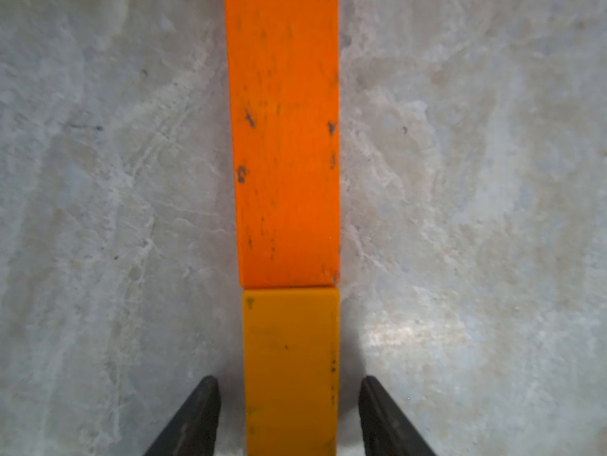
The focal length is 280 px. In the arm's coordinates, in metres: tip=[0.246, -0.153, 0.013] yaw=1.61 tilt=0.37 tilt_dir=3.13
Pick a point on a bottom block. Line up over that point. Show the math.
Bottom block: pixel (291, 342)
Going straight down, the gripper lands at: (291, 386)
Gap right in the image: about 0.000 m
Gap up in the image: about 0.021 m
Image right, in the arm's axes = (cos(yaw), sin(yaw)) = (cos(1.61), sin(1.61)) = (-0.039, 0.999)
Image up, in the arm's axes = (-sin(yaw), cos(yaw)) = (-0.999, -0.039)
Move = gap right * image right + gap up * image up = 0.000 * (-0.039, 0.999) + 0.021 * (-0.999, -0.039) = (-0.021, -0.001) m
New position = tip + move = (0.246, -0.153) + (-0.021, -0.001) = (0.225, -0.154) m
Distance to move = sqrt((-0.021)^2 + (-0.001)^2) = 0.021 m
Lined up before the move (within 0.02 m)? 0.021 >= 0.02, so no
